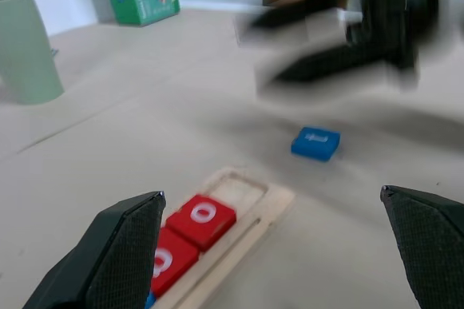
Suppose a straight sweep across the picture passes the red tile at <160, 261> and then the loose blue tile at <316, 143>. Does it end on the right or left side?
Answer:
right
If a detector's box for the red tile at <160, 261> landed squarely on the loose blue tile at <316, 143>, is the box displaced to the left or right of where it belongs?
Answer:
right
